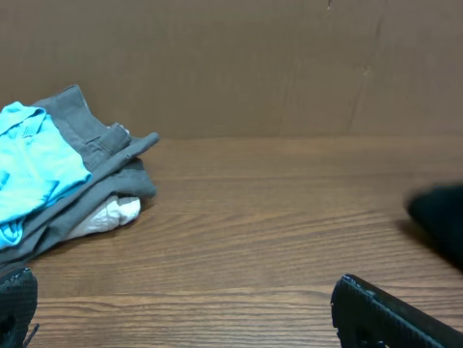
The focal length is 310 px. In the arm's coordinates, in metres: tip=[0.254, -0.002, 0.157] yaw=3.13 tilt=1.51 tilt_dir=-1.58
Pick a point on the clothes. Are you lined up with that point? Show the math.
Clothes: at (456, 217)
Where the gripper would land if lowered vertically: below the picture
Error right in the picture ~ 0.299 m
Error up in the picture ~ 0.206 m
Picture right, in the arm's axes = (cos(yaw), sin(yaw)) = (cos(3.13), sin(3.13)) = (-1.000, 0.012)
Picture up, in the arm's axes = (-sin(yaw), cos(yaw)) = (-0.012, -1.000)
Move = error right * picture right + error up * picture up = 0.299 * (-1.000, 0.012) + 0.206 * (-0.012, -1.000) = (-0.301, -0.202) m
Target = tip + move = (0.254, -0.002) + (-0.301, -0.202) = (-0.047, -0.204) m
Distance to move = sqrt((-0.301)**2 + (-0.202)**2) = 0.362 m
Lined up (within 0.02 m)? 0.362 >= 0.02, so no
